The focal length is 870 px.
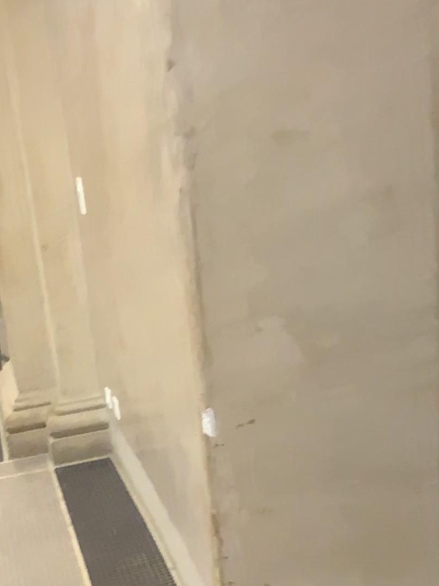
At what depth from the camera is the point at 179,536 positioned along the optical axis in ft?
8.35

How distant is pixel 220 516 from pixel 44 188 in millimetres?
1971

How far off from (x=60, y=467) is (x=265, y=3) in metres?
2.46

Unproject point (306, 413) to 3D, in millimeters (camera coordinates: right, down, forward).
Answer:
(212, 293, 2110)

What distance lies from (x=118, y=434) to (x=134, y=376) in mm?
691

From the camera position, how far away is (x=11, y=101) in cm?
367

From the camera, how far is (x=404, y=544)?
219 centimetres

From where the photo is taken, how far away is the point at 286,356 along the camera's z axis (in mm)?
2076

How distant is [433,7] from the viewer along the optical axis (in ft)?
6.32

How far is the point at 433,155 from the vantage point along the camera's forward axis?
1.99m

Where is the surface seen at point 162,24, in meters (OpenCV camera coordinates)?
(-0.12, -0.58, 1.93)

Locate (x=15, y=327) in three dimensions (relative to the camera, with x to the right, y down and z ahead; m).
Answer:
(-0.93, 0.16, 3.95)

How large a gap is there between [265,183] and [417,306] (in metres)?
0.46

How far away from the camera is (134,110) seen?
2.26 m

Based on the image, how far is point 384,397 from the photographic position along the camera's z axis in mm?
2104

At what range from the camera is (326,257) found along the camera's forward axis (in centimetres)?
203
